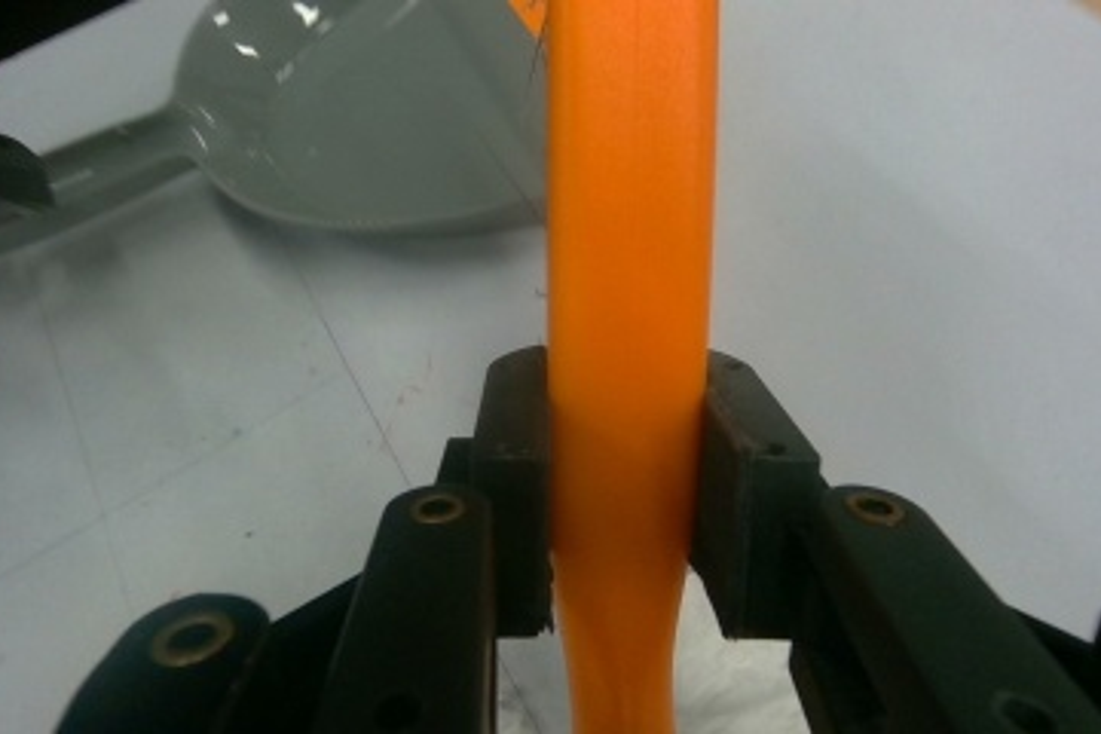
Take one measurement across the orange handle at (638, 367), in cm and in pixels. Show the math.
Actual span ≈ 2.1 cm
Edge pixels: (552, 367), (704, 367)
Span in the image = 704 − 552 = 152 px
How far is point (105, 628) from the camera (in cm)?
19.7
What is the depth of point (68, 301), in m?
0.248
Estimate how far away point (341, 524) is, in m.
0.201
